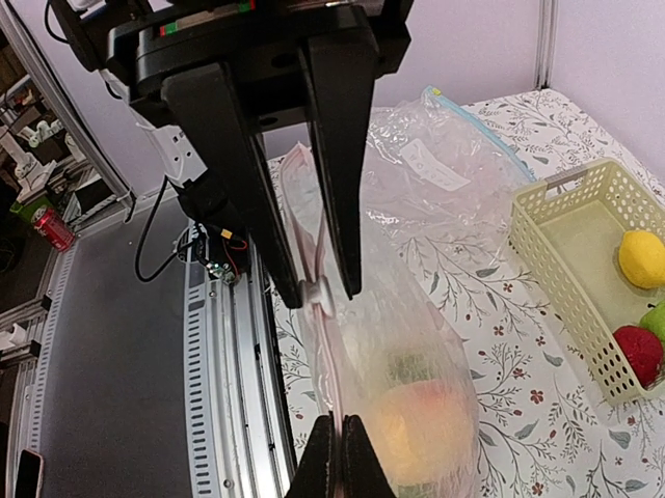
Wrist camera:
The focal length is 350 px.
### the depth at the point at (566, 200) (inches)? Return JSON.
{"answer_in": 17.0}

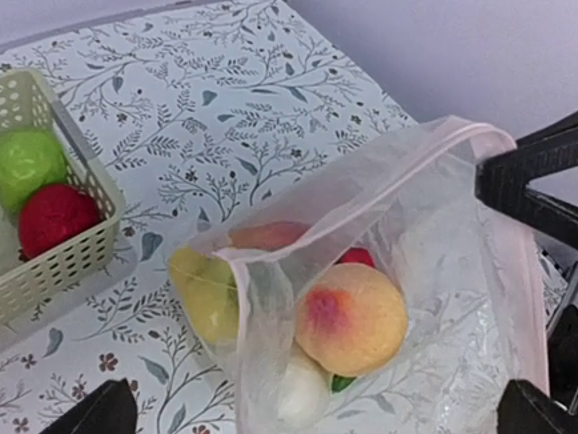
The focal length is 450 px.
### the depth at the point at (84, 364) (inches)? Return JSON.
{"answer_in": 13.4}

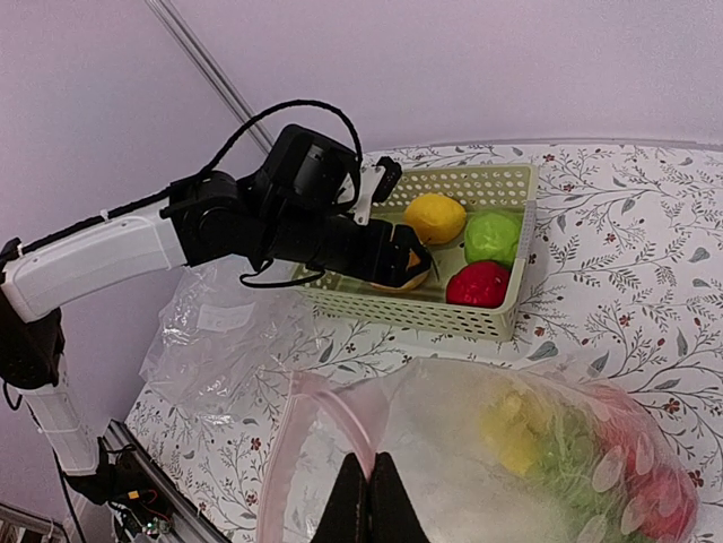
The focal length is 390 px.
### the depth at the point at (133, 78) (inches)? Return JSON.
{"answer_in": 24.4}

